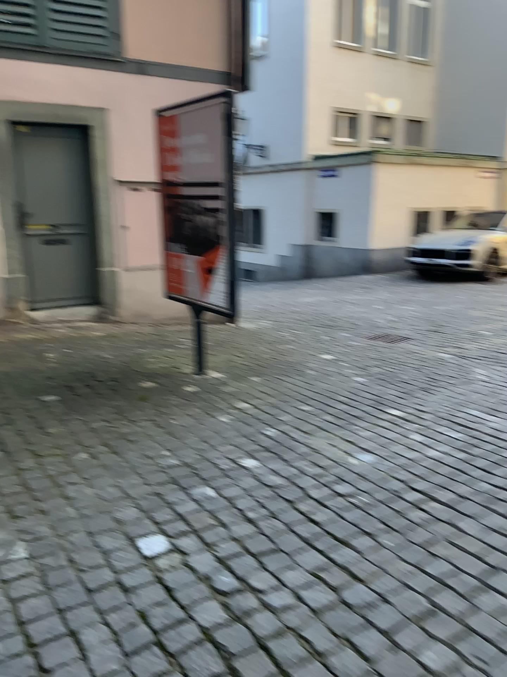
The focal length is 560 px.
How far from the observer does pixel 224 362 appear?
450 centimetres

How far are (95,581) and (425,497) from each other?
4.59 ft

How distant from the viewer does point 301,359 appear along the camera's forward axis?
472 cm

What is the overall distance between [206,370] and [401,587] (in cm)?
261

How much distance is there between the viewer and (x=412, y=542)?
2.07 m

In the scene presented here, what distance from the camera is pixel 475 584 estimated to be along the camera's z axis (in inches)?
72.4

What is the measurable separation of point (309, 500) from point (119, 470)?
2.84 feet

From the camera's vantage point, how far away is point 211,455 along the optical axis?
108 inches

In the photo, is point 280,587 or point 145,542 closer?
point 280,587

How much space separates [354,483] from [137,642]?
1.25 metres

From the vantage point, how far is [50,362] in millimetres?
4242

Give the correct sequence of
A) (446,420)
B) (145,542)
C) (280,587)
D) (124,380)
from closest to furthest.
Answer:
(280,587), (145,542), (446,420), (124,380)

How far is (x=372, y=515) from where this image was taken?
226cm

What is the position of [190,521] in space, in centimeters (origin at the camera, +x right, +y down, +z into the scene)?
(-24, 73, 216)

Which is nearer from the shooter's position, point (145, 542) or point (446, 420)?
point (145, 542)

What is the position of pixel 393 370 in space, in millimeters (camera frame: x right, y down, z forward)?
(1123, 312, 4461)

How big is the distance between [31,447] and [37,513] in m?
0.65

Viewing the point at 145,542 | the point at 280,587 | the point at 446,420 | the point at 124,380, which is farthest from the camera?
the point at 124,380

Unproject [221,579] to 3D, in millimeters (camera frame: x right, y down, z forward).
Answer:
(-100, 809, 1830)

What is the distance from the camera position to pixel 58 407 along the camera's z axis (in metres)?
3.31

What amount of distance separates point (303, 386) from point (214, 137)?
6.32ft

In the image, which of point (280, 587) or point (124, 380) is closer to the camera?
point (280, 587)

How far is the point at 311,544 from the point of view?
204cm
